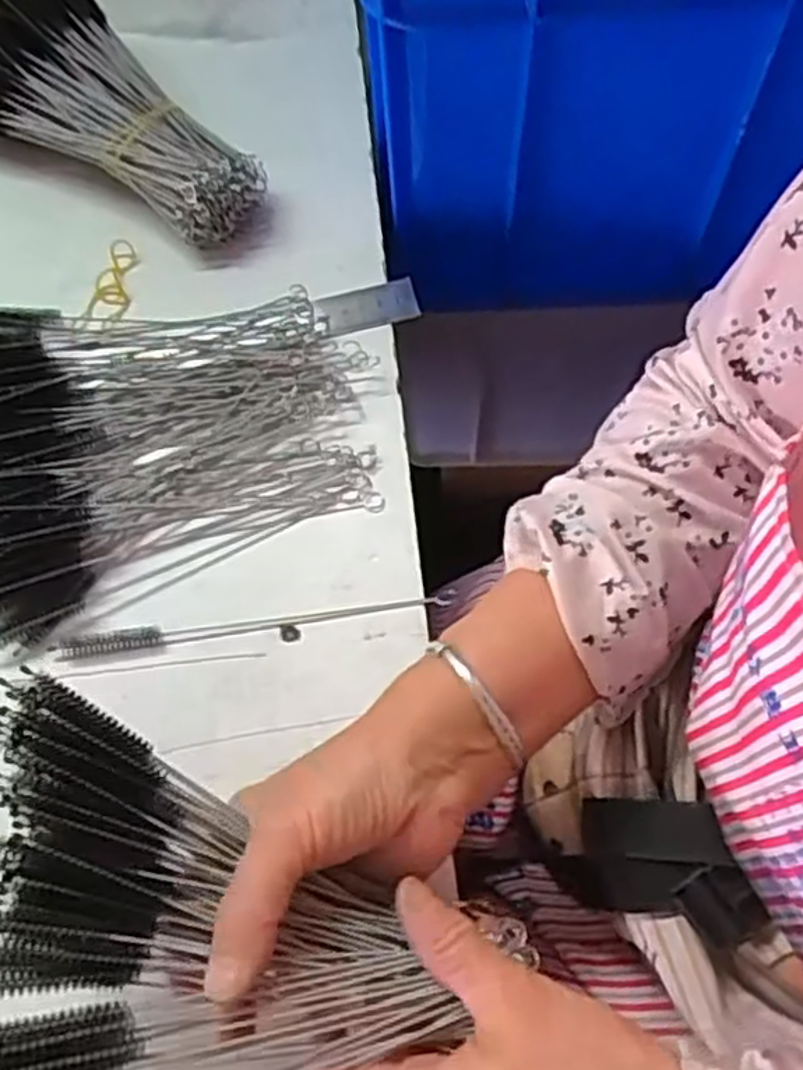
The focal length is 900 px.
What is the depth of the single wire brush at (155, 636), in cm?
43.6
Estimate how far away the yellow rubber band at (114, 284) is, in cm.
51.5
